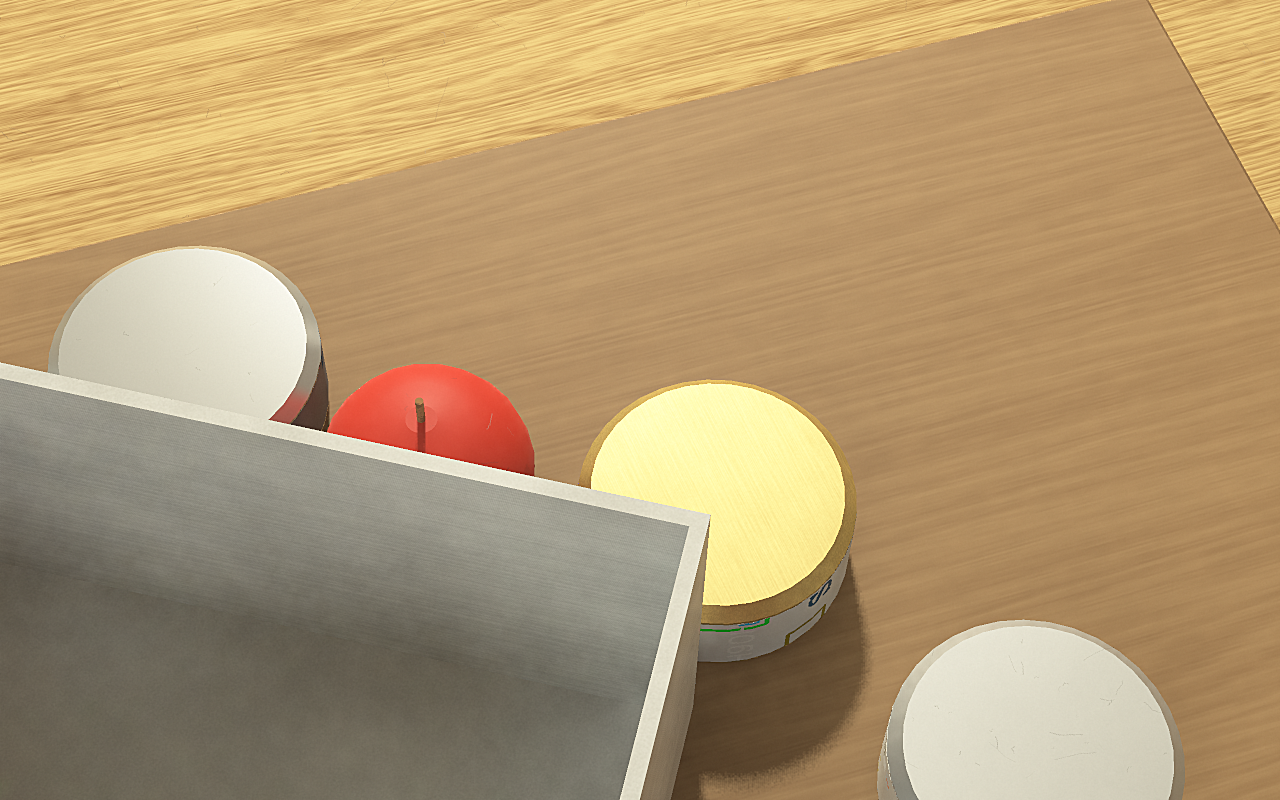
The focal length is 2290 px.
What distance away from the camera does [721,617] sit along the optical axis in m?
0.674

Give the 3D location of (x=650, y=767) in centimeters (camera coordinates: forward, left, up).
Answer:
(56.4, -0.3, -9.0)

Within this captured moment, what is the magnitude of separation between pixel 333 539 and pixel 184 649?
0.273 ft

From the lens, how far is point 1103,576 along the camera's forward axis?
2.362 ft

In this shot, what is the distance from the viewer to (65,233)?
1.666 m

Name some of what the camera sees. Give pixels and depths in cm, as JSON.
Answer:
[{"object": "can", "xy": [750, 497], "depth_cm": 69.2}]

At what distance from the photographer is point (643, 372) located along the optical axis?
0.757 m

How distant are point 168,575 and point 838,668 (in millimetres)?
205

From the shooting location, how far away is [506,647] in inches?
26.70

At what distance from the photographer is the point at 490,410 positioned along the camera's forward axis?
68.4 cm

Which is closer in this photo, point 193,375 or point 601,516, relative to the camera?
point 601,516

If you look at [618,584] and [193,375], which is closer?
[618,584]

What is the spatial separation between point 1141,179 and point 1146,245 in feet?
0.093

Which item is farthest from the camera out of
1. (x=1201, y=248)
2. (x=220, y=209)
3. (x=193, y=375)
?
(x=220, y=209)

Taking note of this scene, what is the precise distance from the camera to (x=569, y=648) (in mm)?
669

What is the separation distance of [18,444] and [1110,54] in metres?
0.418

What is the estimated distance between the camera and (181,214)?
1.677 metres

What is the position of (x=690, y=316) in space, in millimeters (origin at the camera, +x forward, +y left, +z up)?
(769, -17, 28)
